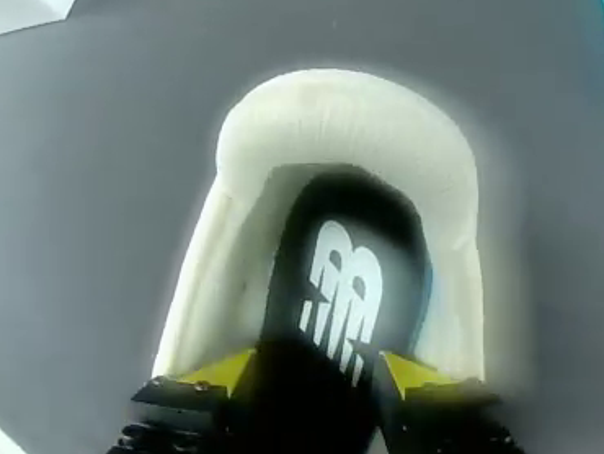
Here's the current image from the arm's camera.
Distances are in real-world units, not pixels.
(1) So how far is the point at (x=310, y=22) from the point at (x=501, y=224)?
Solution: 0.145 metres.
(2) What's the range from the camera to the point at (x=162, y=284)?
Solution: 0.173 metres.
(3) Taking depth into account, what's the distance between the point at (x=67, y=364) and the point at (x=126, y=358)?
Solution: 0.061 metres.
